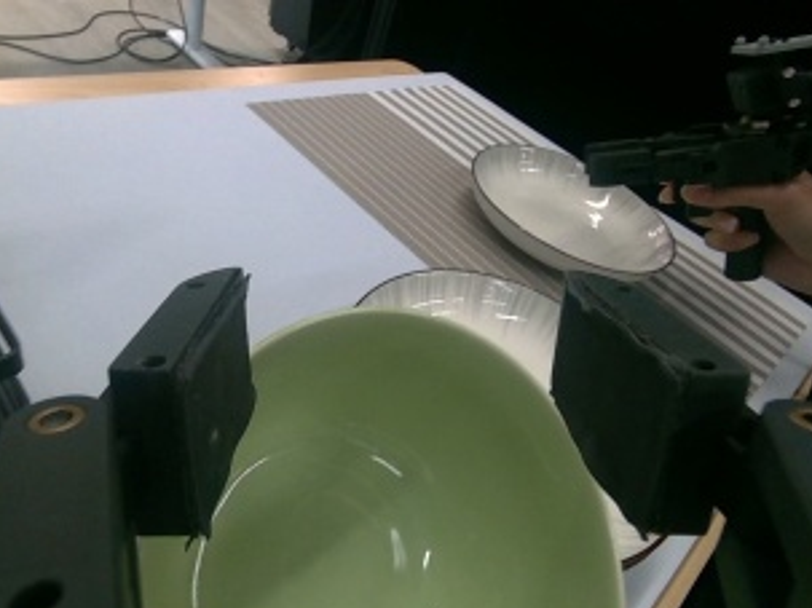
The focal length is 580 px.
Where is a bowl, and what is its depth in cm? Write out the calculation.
Pixel: (585, 229)
Edges: (473, 161), (663, 270)
Apparent size = sqrt((663 - 473)^2 + (270 - 161)^2) = 219 px
Real size: about 17.5 cm
Depth = focal length * real size / apparent size = 580 * 17.5 / 219 = 46.3 cm
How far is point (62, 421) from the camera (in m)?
0.072
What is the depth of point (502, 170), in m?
0.522
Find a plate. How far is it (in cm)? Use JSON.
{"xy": [475, 301], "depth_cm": 35.5}
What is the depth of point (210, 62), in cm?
207.0
